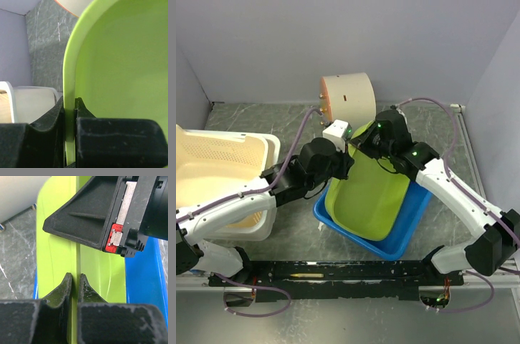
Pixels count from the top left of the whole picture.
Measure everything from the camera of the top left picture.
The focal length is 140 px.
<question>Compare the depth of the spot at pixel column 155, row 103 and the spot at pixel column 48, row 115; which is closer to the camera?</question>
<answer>The spot at pixel column 48, row 115</answer>
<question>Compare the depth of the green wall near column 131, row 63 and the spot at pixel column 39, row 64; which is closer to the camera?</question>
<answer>The green wall near column 131, row 63</answer>
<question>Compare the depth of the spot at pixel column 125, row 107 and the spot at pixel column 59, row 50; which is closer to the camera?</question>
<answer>The spot at pixel column 125, row 107</answer>
